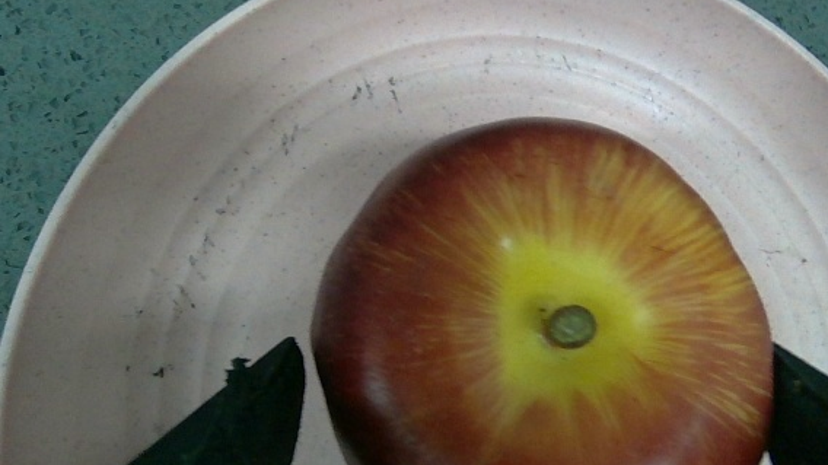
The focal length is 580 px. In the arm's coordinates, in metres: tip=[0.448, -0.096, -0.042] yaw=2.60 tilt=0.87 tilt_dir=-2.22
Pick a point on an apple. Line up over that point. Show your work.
Apple: pixel (543, 335)
Spot straight below the gripper: (524, 359)
Offset right in the picture ≈ -0.003 m
Offset up in the picture ≈ -0.001 m
Picture right, in the arm's axes = (cos(yaw), sin(yaw)) = (cos(2.60), sin(2.60)) = (-0.857, 0.516)
Picture up, in the arm's axes = (-sin(yaw), cos(yaw)) = (-0.516, -0.857)
Move = offset right × picture right + offset up × picture up = -0.003 × (-0.857, 0.516) + (-0.001) × (-0.516, -0.857) = (0.003, -0.001) m
Target = tip + move = (0.448, -0.096) + (0.003, -0.001) = (0.451, -0.097) m
Distance to move = √(0.003² + (-0.001)²) = 0.003 m
Lined up before moving (within 0.02 m)? 0.003 < 0.02, so yes
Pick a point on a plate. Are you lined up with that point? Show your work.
Plate: pixel (190, 236)
Spot straight below the gripper: (524, 359)
Offset right in the picture ≈ -0.071 m
Offset up in the picture ≈ 0.031 m
Picture right, in the arm's axes = (cos(yaw), sin(yaw)) = (cos(2.60), sin(2.60)) = (-0.857, 0.516)
Picture up, in the arm's axes = (-sin(yaw), cos(yaw)) = (-0.516, -0.857)
Move = offset right × picture right + offset up × picture up = -0.071 × (-0.857, 0.516) + 0.031 × (-0.516, -0.857) = (0.045, -0.063) m
Target = tip + move = (0.448, -0.096) + (0.045, -0.063) = (0.493, -0.159) m
Distance to move = √(0.045² + (-0.063)²) = 0.077 m
Lined up (within 0.02 m)? 0.077 ≥ 0.02, so no
